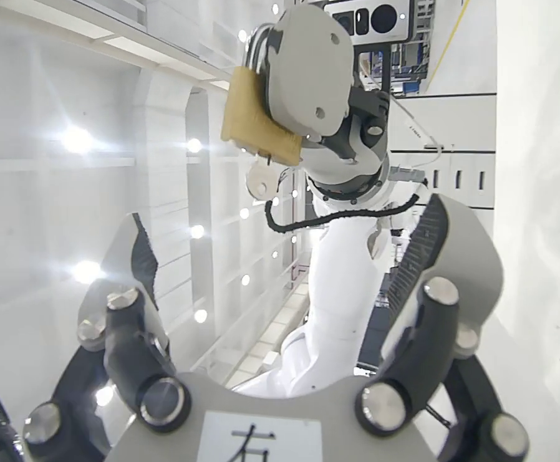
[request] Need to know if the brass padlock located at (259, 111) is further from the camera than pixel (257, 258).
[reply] No
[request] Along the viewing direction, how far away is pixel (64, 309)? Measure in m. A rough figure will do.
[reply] 4.00 meters
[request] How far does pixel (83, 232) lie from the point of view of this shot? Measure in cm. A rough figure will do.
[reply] 395 centimeters
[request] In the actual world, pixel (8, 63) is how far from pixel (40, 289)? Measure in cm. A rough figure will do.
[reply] 273 centimeters
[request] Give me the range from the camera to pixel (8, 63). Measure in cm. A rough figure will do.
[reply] 279 centimeters
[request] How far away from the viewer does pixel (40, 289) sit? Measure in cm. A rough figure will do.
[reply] 363 centimeters
